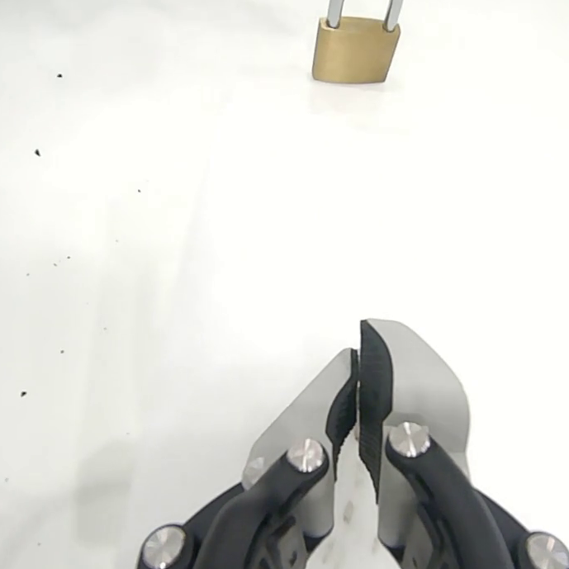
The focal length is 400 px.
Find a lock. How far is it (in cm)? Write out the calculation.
Pixel: (353, 49)
Edge pixels: (326, 17), (400, 28)
Span in the image = √((400 − 326)² + (28 − 17)²) = 75 px
Physical span ≈ 4.0 cm
Depth = focal length × physical span / span in the image = 400 × 4.0 / 75 = 21.3 cm
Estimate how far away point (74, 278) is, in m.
0.172
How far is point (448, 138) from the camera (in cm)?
23.2
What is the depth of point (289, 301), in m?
0.187
